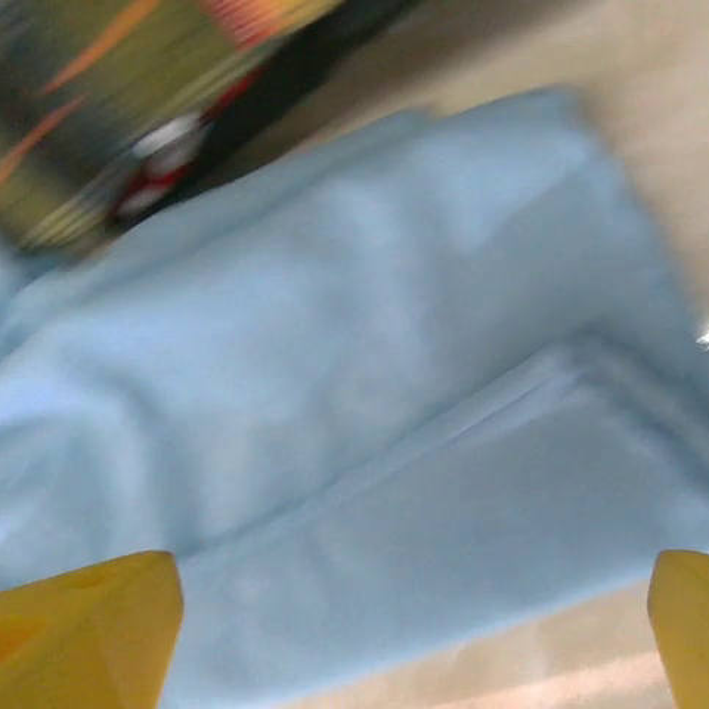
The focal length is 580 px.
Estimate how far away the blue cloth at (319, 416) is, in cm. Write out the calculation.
Real span ≈ 21.2 cm
Edge pixels: (250, 176), (391, 663)
Span in the image = sqrt((391 - 250)^2 + (663 - 176)^2) = 507 px
Depth = focal length * real span / span in the image = 580 * 21.2 / 507 = 24.3 cm
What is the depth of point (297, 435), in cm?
25.6
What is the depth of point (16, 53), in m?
0.17
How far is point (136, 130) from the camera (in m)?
0.18
